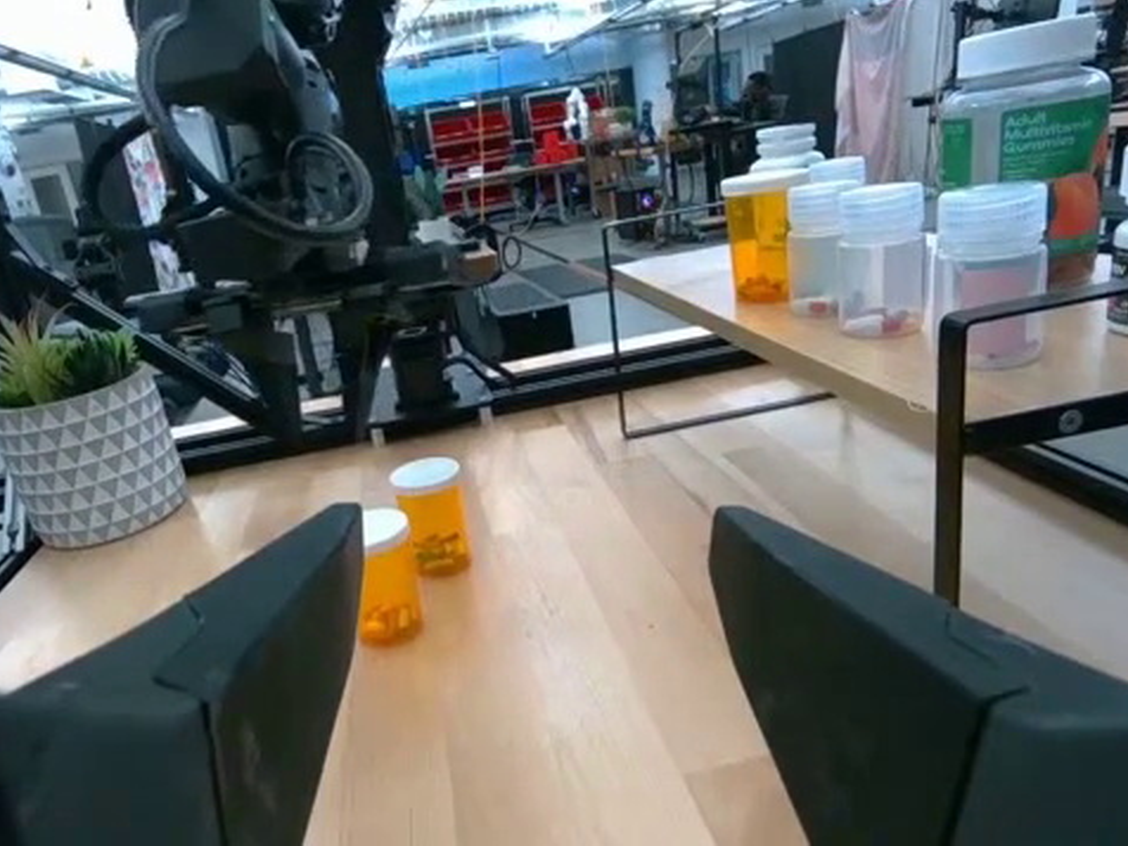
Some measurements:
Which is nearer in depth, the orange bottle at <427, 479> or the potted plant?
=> the orange bottle
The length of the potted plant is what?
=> Looks like 190 mm.
